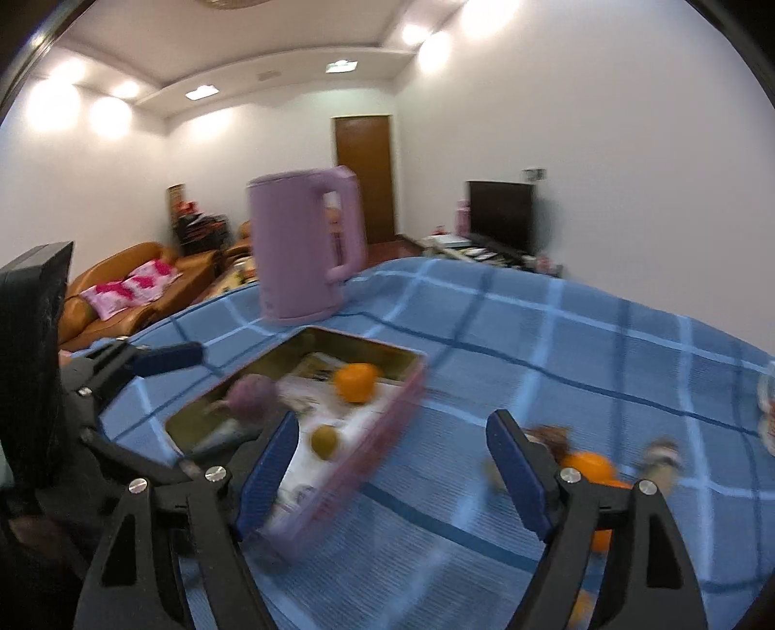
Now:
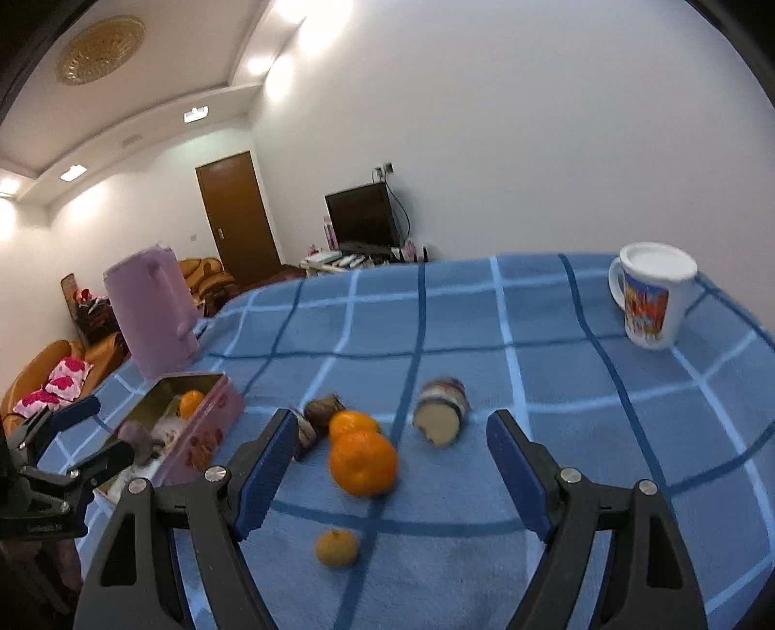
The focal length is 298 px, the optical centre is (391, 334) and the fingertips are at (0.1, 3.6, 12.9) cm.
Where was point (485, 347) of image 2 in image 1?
[674, 410]
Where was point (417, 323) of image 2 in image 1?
[615, 362]
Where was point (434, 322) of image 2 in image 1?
[631, 367]
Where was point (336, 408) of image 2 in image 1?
[570, 442]
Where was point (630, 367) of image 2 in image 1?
[763, 468]
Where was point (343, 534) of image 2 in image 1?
[586, 600]
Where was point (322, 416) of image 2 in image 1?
[559, 449]
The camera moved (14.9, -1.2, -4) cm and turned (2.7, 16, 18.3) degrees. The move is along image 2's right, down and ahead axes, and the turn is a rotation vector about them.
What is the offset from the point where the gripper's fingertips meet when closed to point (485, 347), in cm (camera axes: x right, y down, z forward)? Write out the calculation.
Same point in image 1: (674, 410)
Lens distortion: too large to triangulate
Depth by eye ≈ 32.7 cm
Right of the camera ≈ 10.7 cm
Down from the camera ≈ 1.5 cm
From the fingertips = (right, down, depth) - fingertips = (10.7, 1.5, 32.7) - (0.1, 3.6, 12.9) = (10.6, -2.1, 19.8) cm
Would closing now pinch that exact spot? no
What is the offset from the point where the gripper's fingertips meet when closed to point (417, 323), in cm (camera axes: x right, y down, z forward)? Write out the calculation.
Same point in image 1: (615, 362)
Lens distortion: too large to triangulate
Depth by eye ≈ 38.9 cm
Right of the camera = (x - centre x) * depth / focal length = (417 - 391) * 38.9 / 298 = 3.4 cm
Down from the camera = (y - centre y) * depth / focal length = (323 - 334) * 38.9 / 298 = -1.4 cm
From the fingertips = (right, down, depth) - fingertips = (3.4, -1.4, 38.9) - (0.1, 3.6, 12.9) = (3.3, -5.0, 26.0) cm
Would closing now pinch that exact spot? no
